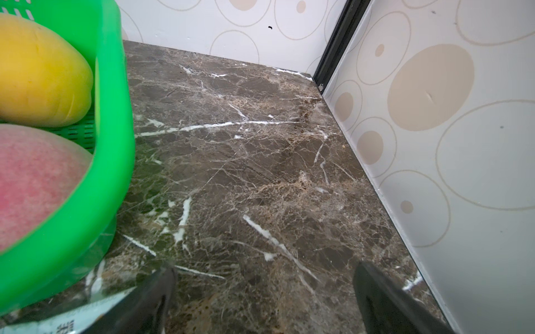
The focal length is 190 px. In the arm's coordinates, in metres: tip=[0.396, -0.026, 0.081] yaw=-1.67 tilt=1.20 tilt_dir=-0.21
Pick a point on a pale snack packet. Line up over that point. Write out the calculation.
Pale snack packet: pixel (57, 324)
Where the gripper would land: (245, 296)
Gap right in the image ≈ -0.106 m
Gap up in the image ≈ -0.019 m
Image right, in the arm's axes = (cos(yaw), sin(yaw)) = (cos(-1.67), sin(-1.67)) = (-0.099, -0.995)
Image up, in the arm's axes = (-sin(yaw), cos(yaw)) = (0.995, -0.099)
Move = gap right * image right + gap up * image up = -0.106 * (-0.099, -0.995) + (-0.019) * (0.995, -0.099) = (-0.008, 0.107) m
Goal = tip + move = (0.396, -0.026) + (-0.008, 0.107) = (0.388, 0.081) m
Length of the move = sqrt((-0.008)^2 + 0.107^2) = 0.107 m
Lined up to begin with (within 0.02 m)? 0.107 >= 0.02, so no
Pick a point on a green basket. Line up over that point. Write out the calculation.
Green basket: pixel (116, 144)
Where the gripper would land: (245, 296)
Gap right in the image ≈ -0.078 m
Gap up in the image ≈ 0.035 m
Image right, in the arm's axes = (cos(yaw), sin(yaw)) = (cos(-1.67), sin(-1.67)) = (-0.099, -0.995)
Image up, in the arm's axes = (-sin(yaw), cos(yaw)) = (0.995, -0.099)
Move = gap right * image right + gap up * image up = -0.078 * (-0.099, -0.995) + 0.035 * (0.995, -0.099) = (0.043, 0.074) m
Goal = tip + move = (0.396, -0.026) + (0.043, 0.074) = (0.439, 0.048) m
Length of the move = sqrt(0.043^2 + 0.074^2) = 0.086 m
Lined up to begin with (within 0.02 m)? 0.086 >= 0.02, so no
